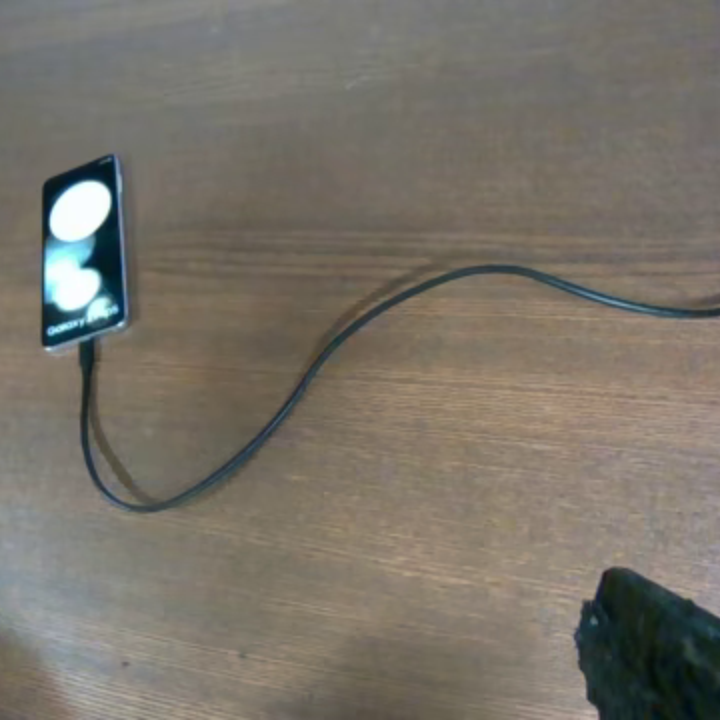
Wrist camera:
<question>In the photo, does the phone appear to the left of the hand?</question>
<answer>yep</answer>
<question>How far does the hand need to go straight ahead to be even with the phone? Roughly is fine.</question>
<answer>approximately 16 inches</answer>
